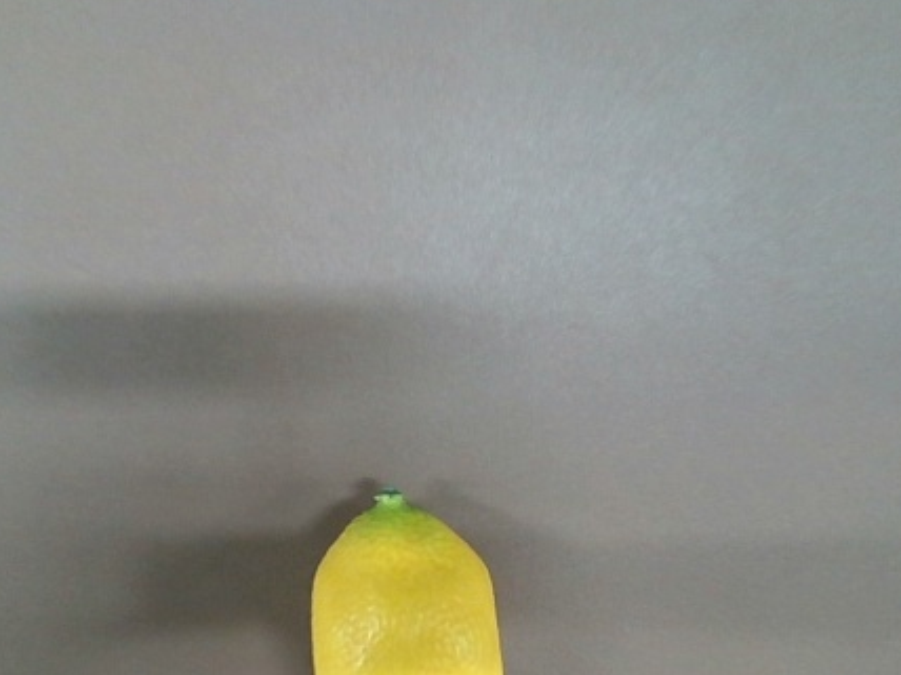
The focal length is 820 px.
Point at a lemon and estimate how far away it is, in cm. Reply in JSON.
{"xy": [409, 638], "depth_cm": 21.7}
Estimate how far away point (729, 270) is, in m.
0.255
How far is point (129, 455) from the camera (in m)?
0.268
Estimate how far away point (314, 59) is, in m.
0.246
